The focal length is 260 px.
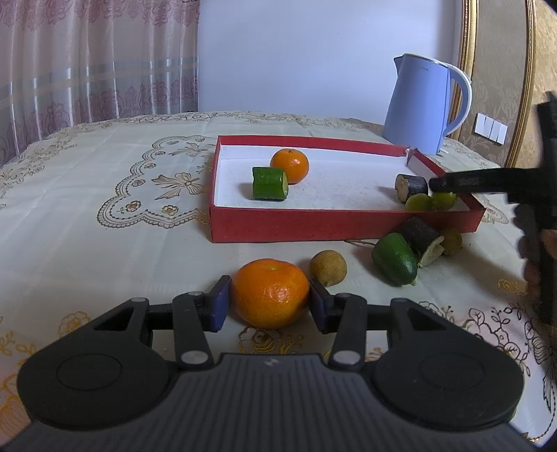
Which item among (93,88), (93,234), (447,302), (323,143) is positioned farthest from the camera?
(93,88)

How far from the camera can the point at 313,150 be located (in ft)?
1.19

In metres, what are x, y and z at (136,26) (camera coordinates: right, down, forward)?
(-0.532, -0.767, 0.698)

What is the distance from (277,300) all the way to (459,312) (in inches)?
5.86

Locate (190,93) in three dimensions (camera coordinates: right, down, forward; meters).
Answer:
(-0.428, -0.678, 1.209)

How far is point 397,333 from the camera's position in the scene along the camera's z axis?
71mm

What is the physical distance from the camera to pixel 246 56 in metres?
1.06

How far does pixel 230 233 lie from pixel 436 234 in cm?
17.2

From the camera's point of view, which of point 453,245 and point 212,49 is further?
point 212,49

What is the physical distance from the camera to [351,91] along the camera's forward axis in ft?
3.38

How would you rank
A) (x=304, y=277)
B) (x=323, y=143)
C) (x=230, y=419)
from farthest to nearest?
(x=323, y=143) → (x=304, y=277) → (x=230, y=419)

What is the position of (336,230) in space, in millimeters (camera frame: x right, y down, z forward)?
(54, 8, 212)

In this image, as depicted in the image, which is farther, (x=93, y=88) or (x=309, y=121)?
(x=93, y=88)

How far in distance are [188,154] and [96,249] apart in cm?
22.1

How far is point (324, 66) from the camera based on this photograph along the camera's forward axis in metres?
1.00

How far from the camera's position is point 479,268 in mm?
198

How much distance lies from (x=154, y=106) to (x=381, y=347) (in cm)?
126.4

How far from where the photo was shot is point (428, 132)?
491mm

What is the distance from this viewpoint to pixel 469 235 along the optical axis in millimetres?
248

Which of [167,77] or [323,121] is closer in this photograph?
[323,121]

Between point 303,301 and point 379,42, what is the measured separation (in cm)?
117.5

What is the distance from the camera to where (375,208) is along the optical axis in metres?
0.28

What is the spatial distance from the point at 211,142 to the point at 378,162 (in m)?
0.28
